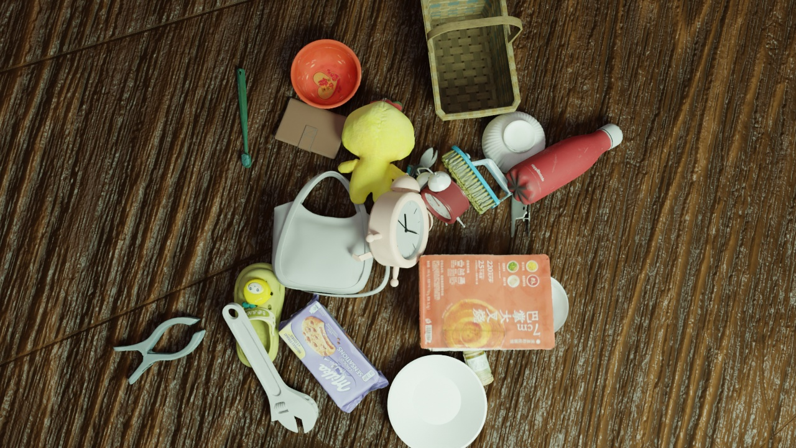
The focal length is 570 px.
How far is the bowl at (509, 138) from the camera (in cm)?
104.7
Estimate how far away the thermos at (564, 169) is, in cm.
102.6
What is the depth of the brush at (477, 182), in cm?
104.6
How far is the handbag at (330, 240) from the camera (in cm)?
103.7
